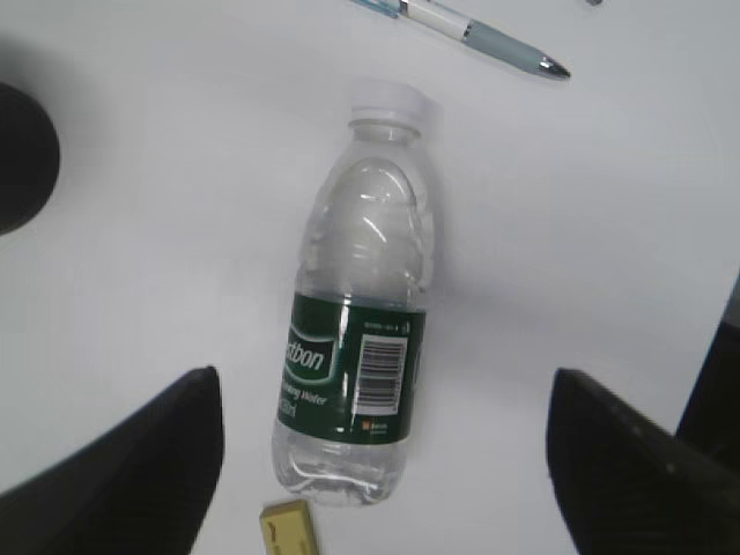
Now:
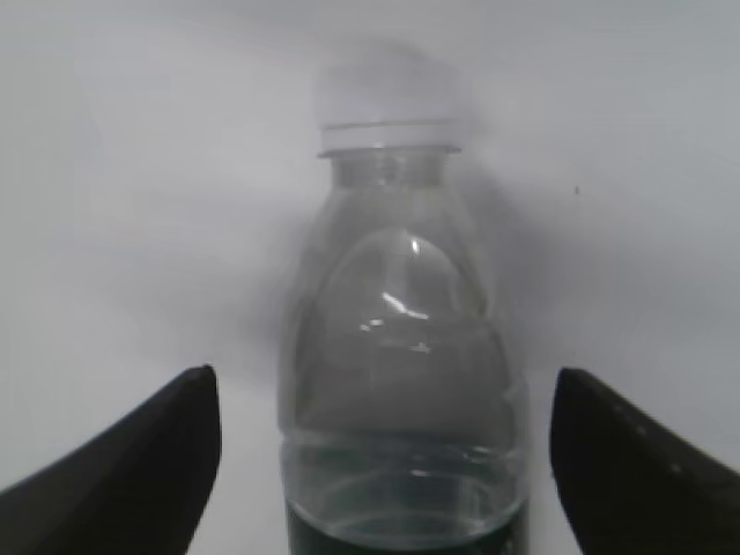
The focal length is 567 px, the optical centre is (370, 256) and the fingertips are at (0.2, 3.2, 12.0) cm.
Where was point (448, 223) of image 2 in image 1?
[406, 164]
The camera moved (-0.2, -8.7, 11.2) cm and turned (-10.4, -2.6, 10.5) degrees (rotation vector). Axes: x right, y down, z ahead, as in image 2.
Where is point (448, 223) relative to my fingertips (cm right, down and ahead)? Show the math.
Same point in image 1: (406, 164)
Lens distortion: small
Corrected for the turn = (406, 164) rotated by (10.4, 2.6, -10.5) degrees = (406, 46)
Disparity in y = 46 - 223 = -177 px
Pixels from centre = 46 - 256 = -210 px
Depth = (focal length × move down - pixels from centre × move ahead) / disparity = (567 × (-8.7) - (-210) × 11.2) / (-177) = (-4932.9 - (-2352)) / (-177) = -2580.9 / (-177) = 14.6 cm
Right of the camera = (x - centre x) × depth / focal length = (448 - 370) × 14.6 / 567 = 2.0 cm
Down from the camera = (y - centre y) × depth / focal length = (223 - 256) × 14.6 / 567 = -0.8 cm
From the fingertips = (right, down, depth) - fingertips = (2.0, -0.8, 14.6) - (0.2, 3.2, 12.0) = (1.8, -4.0, 2.6) cm
Between the fingers? no
